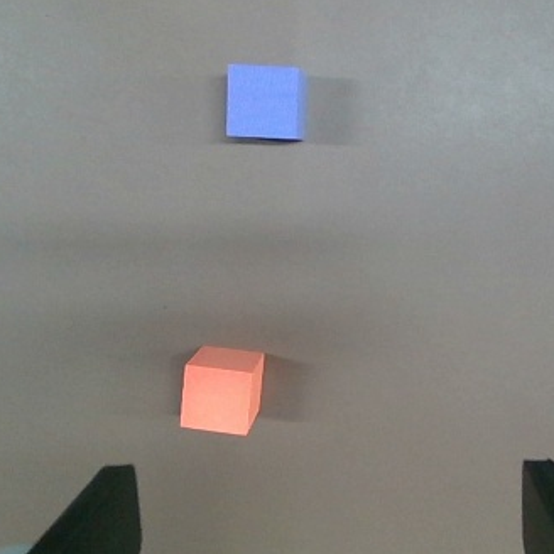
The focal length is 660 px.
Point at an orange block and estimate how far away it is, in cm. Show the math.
Location: (222, 380)
Endpoints: (217, 432), (226, 348)
Span in pixels = √((226 − 217)² + (432 − 348)²) = 84 px
Physical span ≈ 7.9 cm
Depth = focal length × physical span / span in pixels = 660 × 7.9 / 84 = 62.1 cm
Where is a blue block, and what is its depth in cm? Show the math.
Location: (266, 97)
Endpoints: (228, 100), (303, 103)
Span in pixels = √((303 − 228)² + (103 − 100)²) = 75 px
Physical span ≈ 6.3 cm
Depth = focal length × physical span / span in pixels = 660 × 6.3 / 75 = 55.4 cm
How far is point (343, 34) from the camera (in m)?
0.596
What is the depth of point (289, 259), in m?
0.629
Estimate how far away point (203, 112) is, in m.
0.610
